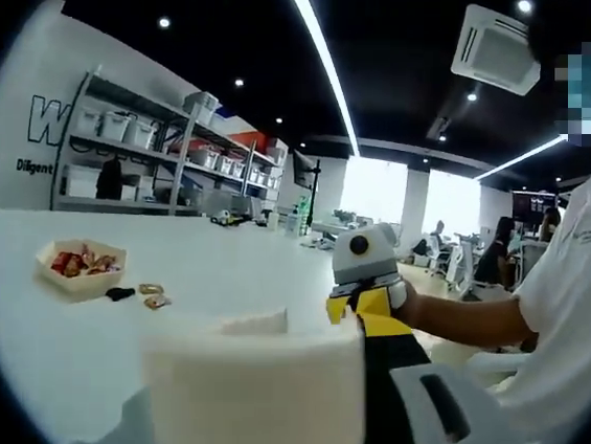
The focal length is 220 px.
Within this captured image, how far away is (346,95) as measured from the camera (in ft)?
10.679

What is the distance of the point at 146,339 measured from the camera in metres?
0.185

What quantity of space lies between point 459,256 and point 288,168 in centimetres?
471.6

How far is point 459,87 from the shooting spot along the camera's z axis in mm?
1950

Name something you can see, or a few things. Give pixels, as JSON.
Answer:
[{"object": "container", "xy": [75, 267]}, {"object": "white worktop", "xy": [66, 343]}]

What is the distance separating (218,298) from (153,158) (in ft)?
8.518

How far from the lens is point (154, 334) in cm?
20.0

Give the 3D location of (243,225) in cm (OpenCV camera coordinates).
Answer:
(-35.2, 2.5, 145.7)

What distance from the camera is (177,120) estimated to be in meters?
2.351

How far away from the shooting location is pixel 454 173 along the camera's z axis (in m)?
4.702

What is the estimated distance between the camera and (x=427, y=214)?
4946 millimetres

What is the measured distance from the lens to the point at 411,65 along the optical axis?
77.33 inches

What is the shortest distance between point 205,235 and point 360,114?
13.211 ft

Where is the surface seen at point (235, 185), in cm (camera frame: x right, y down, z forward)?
(-114.5, -68.3, 407.7)

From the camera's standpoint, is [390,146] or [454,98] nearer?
[454,98]

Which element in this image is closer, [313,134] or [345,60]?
[345,60]

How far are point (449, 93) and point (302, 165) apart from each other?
2474 mm

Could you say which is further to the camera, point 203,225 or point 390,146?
point 390,146
